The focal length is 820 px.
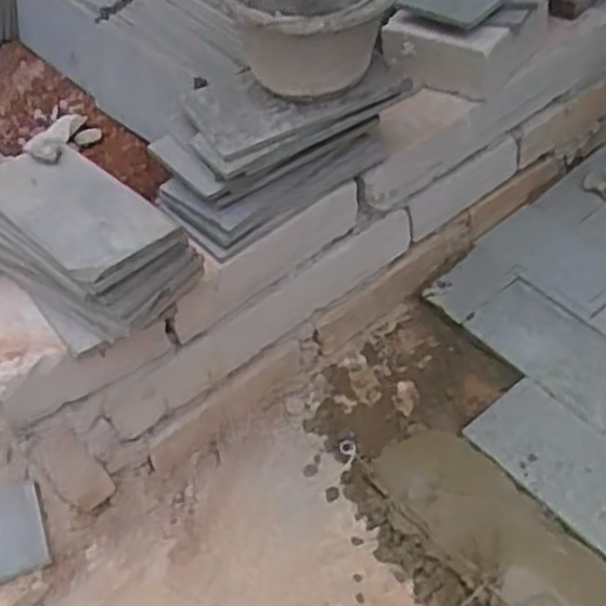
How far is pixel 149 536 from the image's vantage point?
1326mm

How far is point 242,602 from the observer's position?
1.27 m

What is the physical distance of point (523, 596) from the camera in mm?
1180

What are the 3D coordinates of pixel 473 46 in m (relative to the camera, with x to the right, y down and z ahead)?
(0.261, -0.395, 1.263)

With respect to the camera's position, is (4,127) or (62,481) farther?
(4,127)

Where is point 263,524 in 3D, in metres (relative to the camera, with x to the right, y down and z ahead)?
(-0.063, 0.356, 1.330)

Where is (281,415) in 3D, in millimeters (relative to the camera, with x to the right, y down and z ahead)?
(-38, 195, 1426)

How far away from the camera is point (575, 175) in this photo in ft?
5.27

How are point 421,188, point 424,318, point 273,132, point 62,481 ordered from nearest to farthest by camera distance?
1. point 273,132
2. point 62,481
3. point 421,188
4. point 424,318

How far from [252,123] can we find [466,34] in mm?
414

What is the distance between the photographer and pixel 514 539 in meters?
1.22

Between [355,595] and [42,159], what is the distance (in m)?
0.79

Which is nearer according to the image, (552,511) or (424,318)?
(552,511)

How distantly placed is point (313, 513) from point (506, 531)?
299mm

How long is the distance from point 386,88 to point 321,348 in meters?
0.48

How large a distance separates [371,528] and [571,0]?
94.5cm

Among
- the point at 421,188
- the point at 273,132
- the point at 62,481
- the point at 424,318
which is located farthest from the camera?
the point at 424,318

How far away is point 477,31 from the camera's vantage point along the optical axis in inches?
50.28

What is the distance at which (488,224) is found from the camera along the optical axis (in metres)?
1.54

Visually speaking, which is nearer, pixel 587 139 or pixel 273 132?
pixel 273 132

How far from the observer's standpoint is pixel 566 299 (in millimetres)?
1426

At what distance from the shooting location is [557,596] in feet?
3.85

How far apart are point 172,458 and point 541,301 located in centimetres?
67.8
